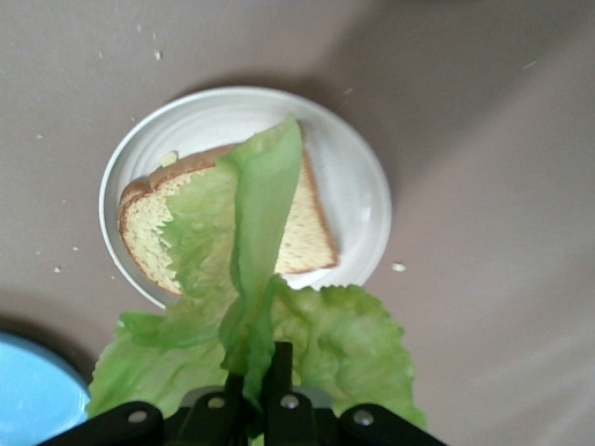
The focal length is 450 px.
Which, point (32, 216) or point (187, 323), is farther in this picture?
point (32, 216)

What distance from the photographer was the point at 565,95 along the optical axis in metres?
0.30

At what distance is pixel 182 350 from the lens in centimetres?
14.9

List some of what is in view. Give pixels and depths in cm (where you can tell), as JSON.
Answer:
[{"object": "bread", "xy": [153, 232]}, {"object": "lettuce", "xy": [260, 229], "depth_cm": 15.8}]

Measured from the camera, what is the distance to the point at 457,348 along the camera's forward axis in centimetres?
43.1

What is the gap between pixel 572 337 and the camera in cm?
42.8

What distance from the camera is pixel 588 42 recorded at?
0.28 meters

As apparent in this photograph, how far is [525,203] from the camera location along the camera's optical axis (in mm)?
343

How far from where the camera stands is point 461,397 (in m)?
0.47

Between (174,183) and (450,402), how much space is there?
37.3 centimetres

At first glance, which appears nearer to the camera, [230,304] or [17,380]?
[230,304]

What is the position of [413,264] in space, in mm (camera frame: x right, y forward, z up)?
(96, 371, -34)

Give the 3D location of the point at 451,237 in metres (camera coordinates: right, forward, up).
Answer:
(0.123, 0.358, -0.012)

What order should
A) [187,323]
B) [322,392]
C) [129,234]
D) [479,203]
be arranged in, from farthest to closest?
1. [479,203]
2. [129,234]
3. [187,323]
4. [322,392]

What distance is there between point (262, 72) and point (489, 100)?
0.501 ft

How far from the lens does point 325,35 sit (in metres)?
0.27

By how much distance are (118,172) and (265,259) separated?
0.17 metres

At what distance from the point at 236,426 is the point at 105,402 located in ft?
0.16
